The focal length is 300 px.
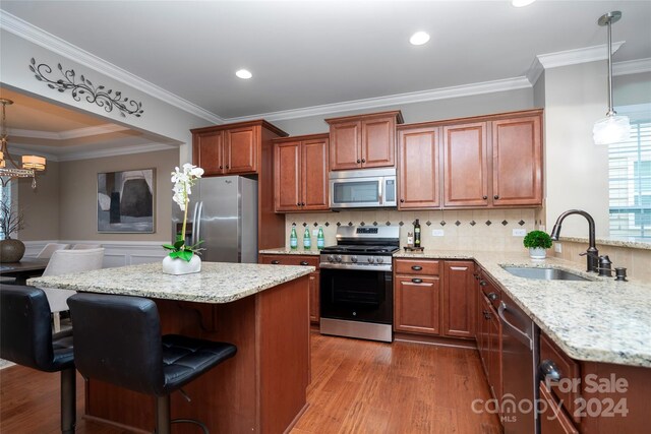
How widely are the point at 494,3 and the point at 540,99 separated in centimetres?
129

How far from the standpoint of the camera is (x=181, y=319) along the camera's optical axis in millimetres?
1650

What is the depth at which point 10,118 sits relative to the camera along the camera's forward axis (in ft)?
13.5

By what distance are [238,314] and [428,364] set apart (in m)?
1.84

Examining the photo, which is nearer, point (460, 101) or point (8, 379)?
point (8, 379)

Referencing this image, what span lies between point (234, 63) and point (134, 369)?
8.68 feet

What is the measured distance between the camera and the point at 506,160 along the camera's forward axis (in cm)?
292

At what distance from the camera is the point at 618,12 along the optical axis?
2129mm

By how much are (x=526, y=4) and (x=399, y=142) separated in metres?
1.49

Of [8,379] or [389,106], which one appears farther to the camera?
[389,106]

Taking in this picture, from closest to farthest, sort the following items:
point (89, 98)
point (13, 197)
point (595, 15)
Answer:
point (595, 15) < point (89, 98) < point (13, 197)

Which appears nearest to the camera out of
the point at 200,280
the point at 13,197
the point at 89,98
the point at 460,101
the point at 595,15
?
the point at 200,280

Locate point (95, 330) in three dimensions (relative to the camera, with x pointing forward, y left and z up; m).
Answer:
(1.10, 0.85, -0.42)

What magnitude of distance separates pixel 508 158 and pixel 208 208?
10.5 ft

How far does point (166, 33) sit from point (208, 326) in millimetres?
2253

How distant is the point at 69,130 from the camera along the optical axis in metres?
4.79

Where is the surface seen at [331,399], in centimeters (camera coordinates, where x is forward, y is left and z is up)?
(201, -4, -124)

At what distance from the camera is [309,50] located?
2.60 meters

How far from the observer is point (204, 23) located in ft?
7.35

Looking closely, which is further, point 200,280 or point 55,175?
point 55,175

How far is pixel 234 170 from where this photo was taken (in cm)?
362

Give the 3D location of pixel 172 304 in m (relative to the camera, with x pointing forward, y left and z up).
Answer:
(1.67, 0.85, -0.49)

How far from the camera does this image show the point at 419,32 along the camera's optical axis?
2354 mm
